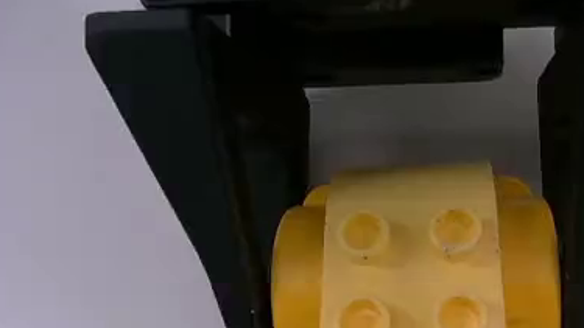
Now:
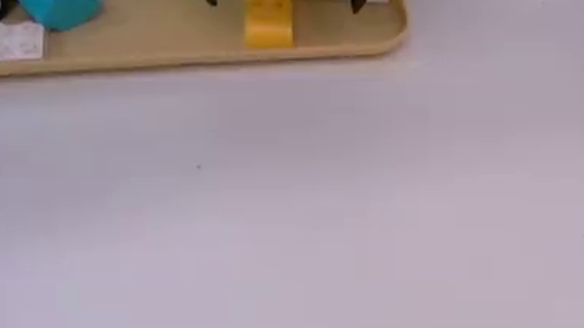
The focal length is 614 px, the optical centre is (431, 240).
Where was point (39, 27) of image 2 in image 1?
out of view
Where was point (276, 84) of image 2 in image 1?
out of view
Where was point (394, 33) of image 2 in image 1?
out of view
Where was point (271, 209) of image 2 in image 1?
out of view
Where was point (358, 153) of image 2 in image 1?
out of view
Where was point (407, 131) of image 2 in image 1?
out of view
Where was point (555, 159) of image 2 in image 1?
out of view
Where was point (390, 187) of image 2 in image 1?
out of view
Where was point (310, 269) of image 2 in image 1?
out of view
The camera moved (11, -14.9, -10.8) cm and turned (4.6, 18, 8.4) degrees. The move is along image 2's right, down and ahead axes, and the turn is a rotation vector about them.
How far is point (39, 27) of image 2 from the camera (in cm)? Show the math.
Same point in image 1: out of view, so can't triangulate
Depth by eye ≈ 39.2 cm
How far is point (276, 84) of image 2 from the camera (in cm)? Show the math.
Same point in image 1: out of view, so can't triangulate
Depth by eye ≈ 42.0 cm
